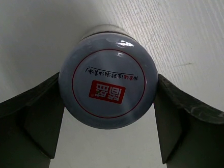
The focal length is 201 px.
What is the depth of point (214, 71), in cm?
23.0
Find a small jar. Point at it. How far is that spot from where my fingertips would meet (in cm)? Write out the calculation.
Where the fingertips would meet: pixel (110, 77), depth ≈ 14.9 cm
Small jar: pixel (107, 64), depth ≈ 11.3 cm
Ahead = object depth - fingertip depth = 11.3 - 14.9 = -3.6 cm
Right of the fingertips ≈ 0.0 cm
Down from the fingertips ≈ -1.1 cm
Total distance = √(ahead² + right² + down²) = √((-3.6)² + 0.0² + (-1.1)²) = 3.8 cm
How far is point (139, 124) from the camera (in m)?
0.235
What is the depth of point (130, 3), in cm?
20.5
